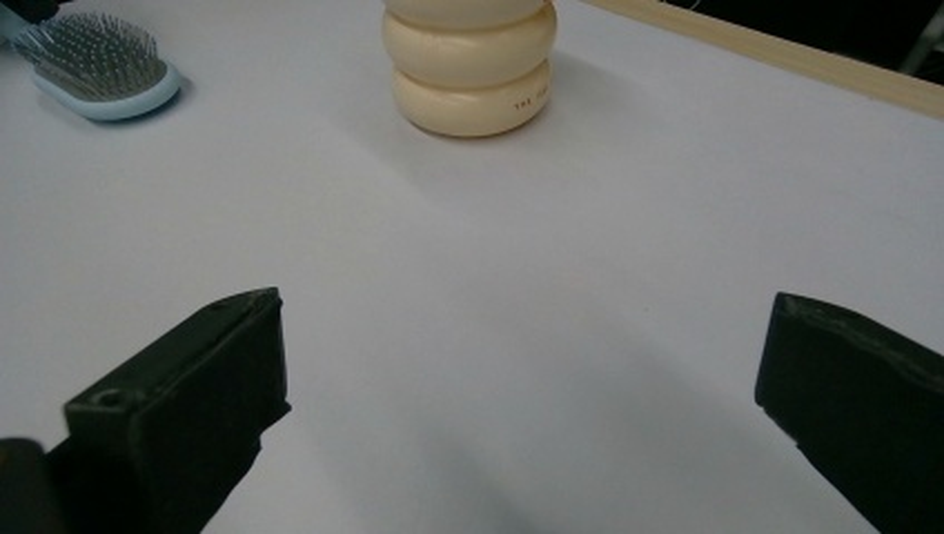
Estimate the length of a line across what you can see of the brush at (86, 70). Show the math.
Physical span ≈ 8.1 cm
Edge pixels: (49, 95), (145, 31)
Span in pixels = √((145 - 49)² + (95 - 31)²) = 115 px
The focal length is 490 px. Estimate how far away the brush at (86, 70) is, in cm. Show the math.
Distance from the camera = focal length · physical span / span in pixels = 490 · 8.1 / 115 = 34.5 cm
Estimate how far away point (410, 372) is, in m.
0.20
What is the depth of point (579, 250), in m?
0.23
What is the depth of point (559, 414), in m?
0.18
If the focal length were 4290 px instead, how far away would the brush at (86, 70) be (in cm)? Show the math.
Distance from the camera = focal length · physical span / span in pixels = 4290 · 8.1 / 115 = 302.2 cm
